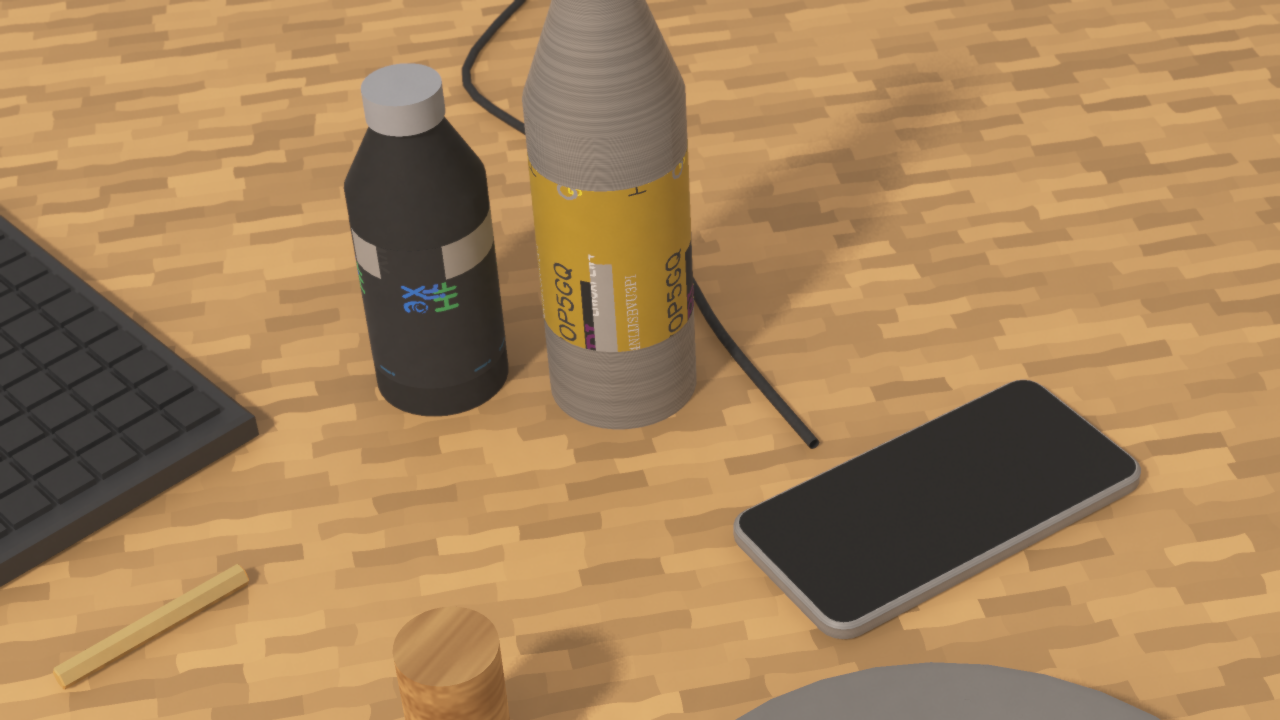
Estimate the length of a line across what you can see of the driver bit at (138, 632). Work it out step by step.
True size ≈ 7.6 cm
Endpoints: (57, 679), (245, 572)
Apparent size = √((245 - 57)² + (679 - 572)²) = 216 px
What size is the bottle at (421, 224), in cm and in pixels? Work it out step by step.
True size ≈ 14.6 cm
Endpoints: (396, 64), (452, 414)
Apparent size = √((452 - 396)² + (414 - 64)²) = 354 px
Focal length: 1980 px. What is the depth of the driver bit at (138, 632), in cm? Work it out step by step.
Depth = focal length × true size / apparent size = 1980 × 7.6 / 216 = 69.7 cm
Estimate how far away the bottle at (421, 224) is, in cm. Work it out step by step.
Depth = focal length × true size / apparent size = 1980 × 14.6 / 354 = 81.7 cm
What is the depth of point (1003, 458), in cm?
75.3
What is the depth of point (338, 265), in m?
0.88
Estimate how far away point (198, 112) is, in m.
0.99
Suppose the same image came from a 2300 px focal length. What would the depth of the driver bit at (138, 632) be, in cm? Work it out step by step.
Depth = focal length × true size / apparent size = 2300 × 7.6 / 216 = 80.9 cm
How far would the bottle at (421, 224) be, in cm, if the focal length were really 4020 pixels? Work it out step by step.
Depth = focal length × true size / apparent size = 4020 × 14.6 / 354 = 165.8 cm
